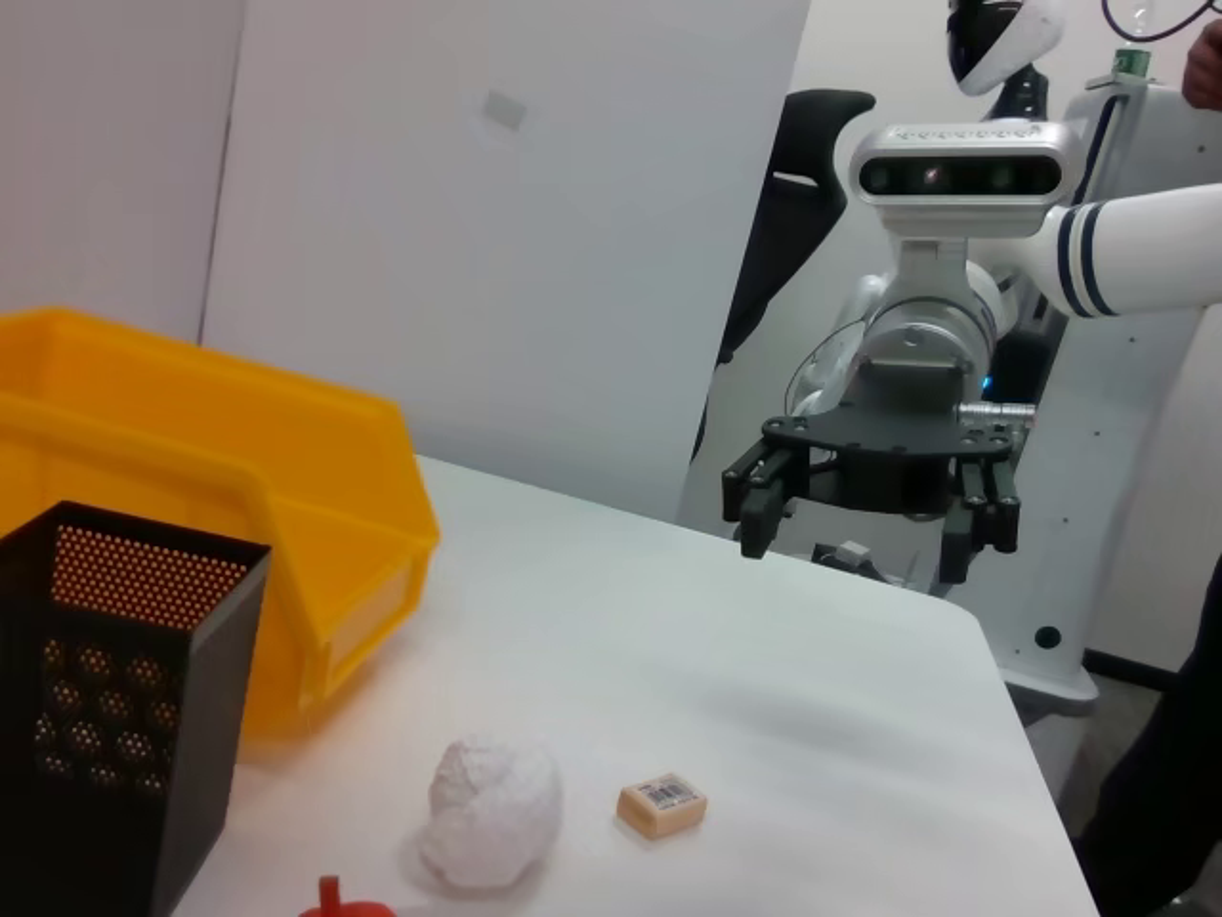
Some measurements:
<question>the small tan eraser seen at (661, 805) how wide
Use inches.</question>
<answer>0.9 inches</answer>
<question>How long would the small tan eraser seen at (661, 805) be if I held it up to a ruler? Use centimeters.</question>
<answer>3.5 centimeters</answer>
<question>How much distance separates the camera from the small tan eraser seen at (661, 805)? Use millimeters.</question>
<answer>469 millimeters</answer>
